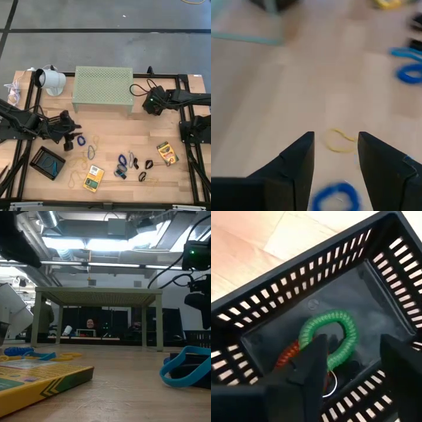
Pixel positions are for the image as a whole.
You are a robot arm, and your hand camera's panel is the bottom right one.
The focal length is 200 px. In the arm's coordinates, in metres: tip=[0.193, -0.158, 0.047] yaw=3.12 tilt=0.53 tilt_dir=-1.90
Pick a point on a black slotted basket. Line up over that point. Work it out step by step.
Black slotted basket: at (220, 323)
Spot straight below the gripper: (336, 341)
Offset right in the image ~ -0.078 m
Offset up in the image ~ 0.011 m
Image right, in the arm's axes = (cos(yaw), sin(yaw)) = (cos(3.12), sin(3.12)) = (-1.000, 0.022)
Image up, in the arm's axes = (-sin(yaw), cos(yaw)) = (-0.022, -1.000)
Move = offset right * image right + offset up * image up = -0.078 * (-1.000, 0.022) + 0.011 * (-0.022, -1.000) = (0.078, -0.013) m
Target = tip + move = (0.193, -0.158) + (0.078, -0.013) = (0.271, -0.171) m
Distance to move = sqrt(0.078**2 + (-0.013)**2) = 0.079 m
Lined up already (within 0.02 m)? 0.079 >= 0.02, so no
